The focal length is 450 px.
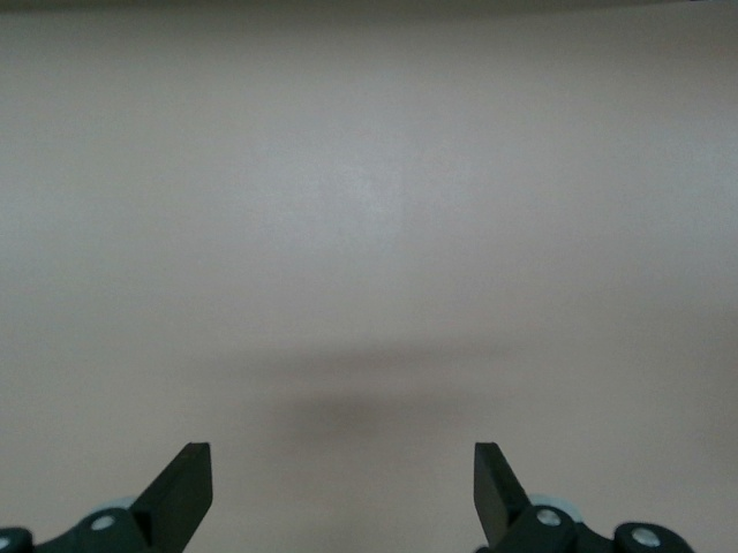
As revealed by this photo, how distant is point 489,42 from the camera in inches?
21.14

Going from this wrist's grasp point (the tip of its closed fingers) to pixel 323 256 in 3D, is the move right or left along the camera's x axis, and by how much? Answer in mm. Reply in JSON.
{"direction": "left", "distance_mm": 51}

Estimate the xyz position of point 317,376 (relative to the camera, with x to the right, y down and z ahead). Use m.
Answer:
(-0.071, 0.122, 0.578)

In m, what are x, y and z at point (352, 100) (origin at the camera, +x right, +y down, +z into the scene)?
(-0.025, -0.220, 0.542)

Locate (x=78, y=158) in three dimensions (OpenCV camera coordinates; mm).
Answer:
(-361, -152, 545)

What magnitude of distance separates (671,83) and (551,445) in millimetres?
480

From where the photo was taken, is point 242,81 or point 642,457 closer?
point 242,81

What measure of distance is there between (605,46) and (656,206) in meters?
0.207

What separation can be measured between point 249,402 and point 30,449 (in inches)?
11.64

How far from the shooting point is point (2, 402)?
1.886 feet

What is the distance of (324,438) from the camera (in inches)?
23.08

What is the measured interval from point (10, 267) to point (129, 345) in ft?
0.574

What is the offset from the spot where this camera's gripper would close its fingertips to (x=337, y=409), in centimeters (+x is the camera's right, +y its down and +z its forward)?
(-3.6, 10.5, 41.9)

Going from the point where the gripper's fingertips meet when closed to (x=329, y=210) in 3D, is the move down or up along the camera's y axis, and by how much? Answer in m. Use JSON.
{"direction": "up", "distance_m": 0.151}

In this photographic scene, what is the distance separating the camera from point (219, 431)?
582 mm

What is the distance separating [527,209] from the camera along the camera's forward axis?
55.8 centimetres

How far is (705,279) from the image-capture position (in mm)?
569

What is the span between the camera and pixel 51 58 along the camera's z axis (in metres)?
0.533

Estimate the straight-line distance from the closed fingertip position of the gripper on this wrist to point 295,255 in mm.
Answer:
418

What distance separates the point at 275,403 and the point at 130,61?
0.458m

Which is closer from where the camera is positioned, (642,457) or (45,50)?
(45,50)

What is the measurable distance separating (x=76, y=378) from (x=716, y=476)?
2.804 feet

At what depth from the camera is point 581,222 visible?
0.560m

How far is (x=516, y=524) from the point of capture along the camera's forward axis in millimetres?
106
